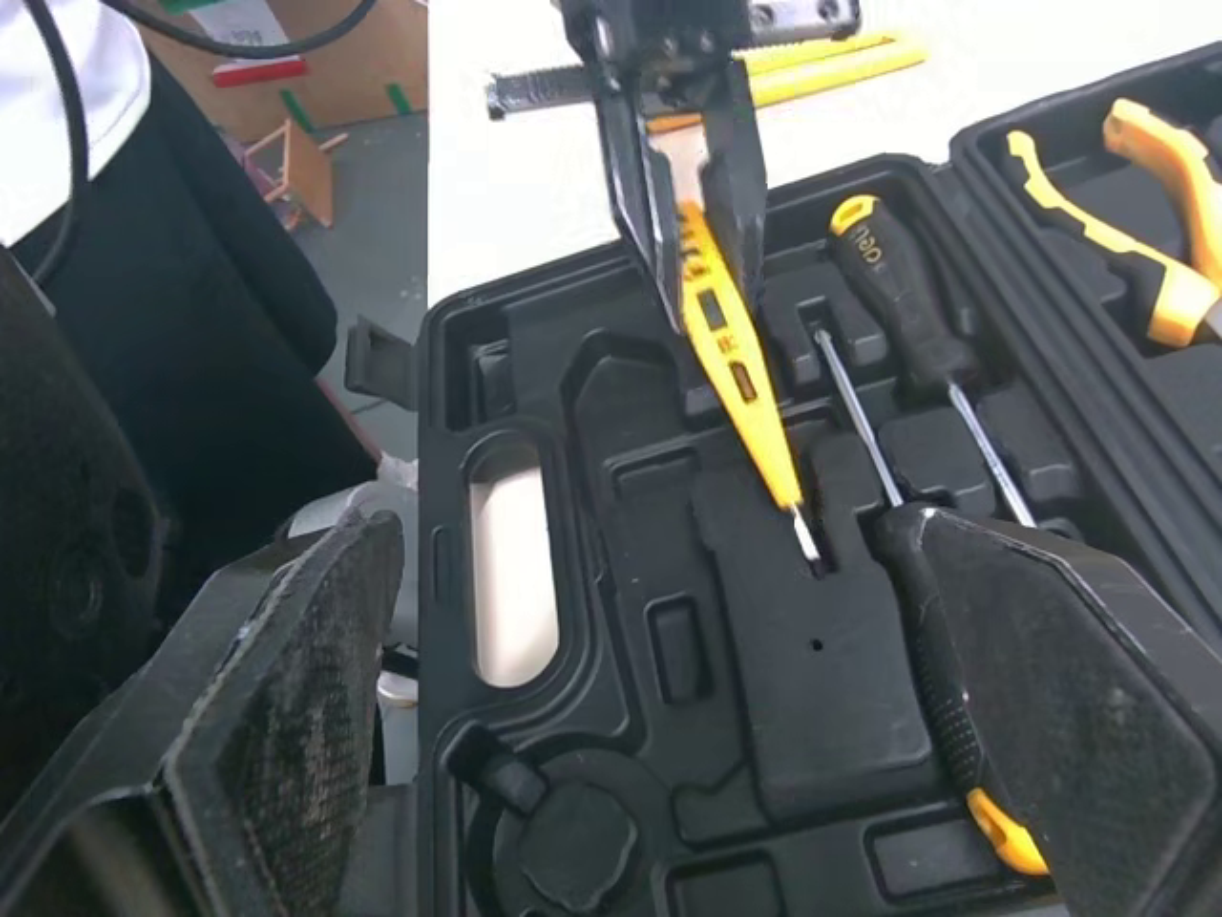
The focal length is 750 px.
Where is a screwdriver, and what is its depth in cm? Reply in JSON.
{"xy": [881, 258], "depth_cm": 24.1}
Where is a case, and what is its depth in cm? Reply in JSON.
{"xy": [718, 749], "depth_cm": 18.2}
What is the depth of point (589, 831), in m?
0.18
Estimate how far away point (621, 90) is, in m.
0.21
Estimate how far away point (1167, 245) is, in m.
0.22
